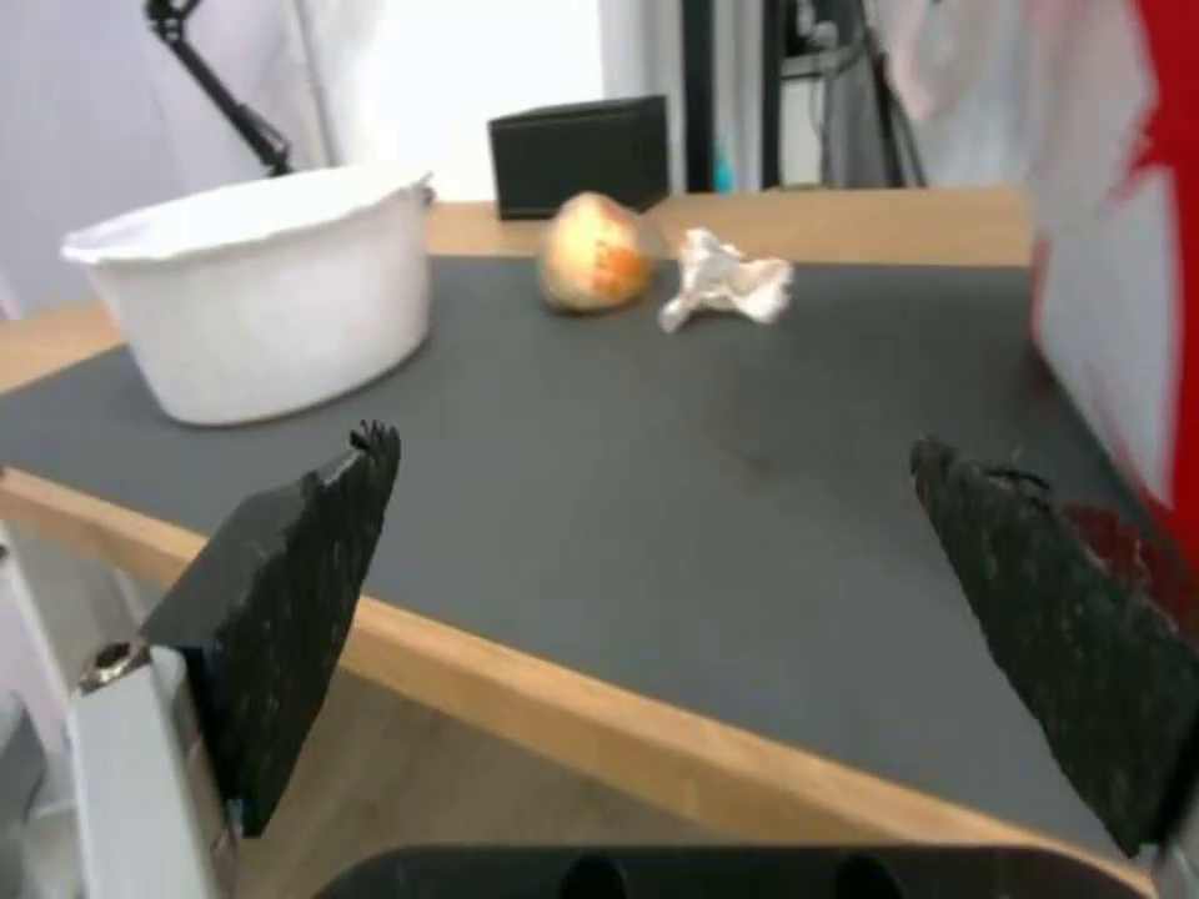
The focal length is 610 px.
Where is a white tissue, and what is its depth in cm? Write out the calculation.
Location: (722, 282)
Edges: (680, 279), (780, 312)
Size in pixels = sqrt((780 - 680)**2 + (312 - 279)**2) = 105 px
True size ~ 6.8 cm
Distance from the camera = focal length * true size / size in pixels = 610 * 6.8 / 105 = 39.5 cm
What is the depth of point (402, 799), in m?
1.121
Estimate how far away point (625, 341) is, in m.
0.401
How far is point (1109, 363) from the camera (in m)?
0.209
